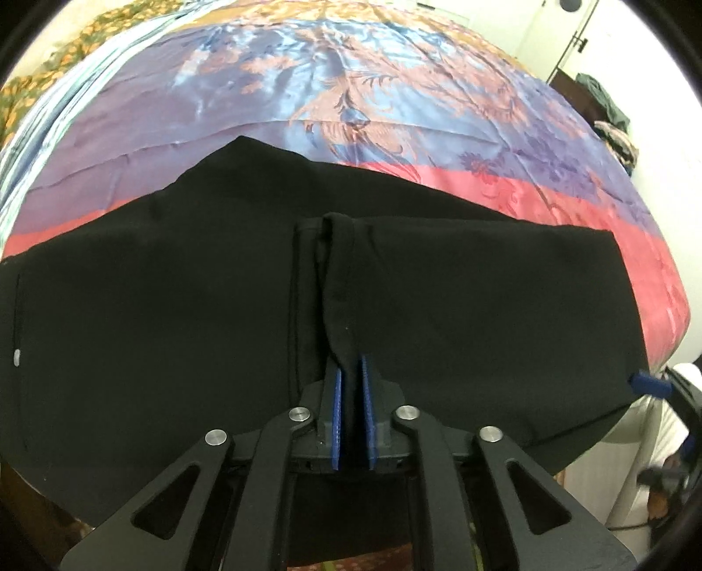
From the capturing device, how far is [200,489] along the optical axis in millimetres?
43

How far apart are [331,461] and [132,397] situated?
0.106 meters

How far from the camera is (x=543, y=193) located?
23.3cm

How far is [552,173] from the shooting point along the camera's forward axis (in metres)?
0.260

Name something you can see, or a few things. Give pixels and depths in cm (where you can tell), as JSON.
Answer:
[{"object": "small pale button", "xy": [16, 358]}, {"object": "patterned bedspread", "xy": [351, 88], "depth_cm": 25.7}]

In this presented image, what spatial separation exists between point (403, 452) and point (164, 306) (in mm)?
124

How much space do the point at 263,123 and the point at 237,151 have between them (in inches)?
3.66

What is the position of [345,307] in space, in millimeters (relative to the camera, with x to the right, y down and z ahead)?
(-1, 8, 127)

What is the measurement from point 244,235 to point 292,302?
0.152 feet

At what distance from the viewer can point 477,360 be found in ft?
0.420

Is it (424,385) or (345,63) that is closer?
(424,385)

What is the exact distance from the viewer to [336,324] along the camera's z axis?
4.80 inches

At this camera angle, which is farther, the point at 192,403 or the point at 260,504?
the point at 192,403

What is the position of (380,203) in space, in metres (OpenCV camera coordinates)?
(0.020, -0.053, 0.158)

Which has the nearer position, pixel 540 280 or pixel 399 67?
pixel 540 280

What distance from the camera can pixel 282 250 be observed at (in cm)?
13.7

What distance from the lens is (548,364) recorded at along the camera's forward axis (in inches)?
5.24

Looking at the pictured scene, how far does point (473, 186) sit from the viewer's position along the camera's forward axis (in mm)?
211
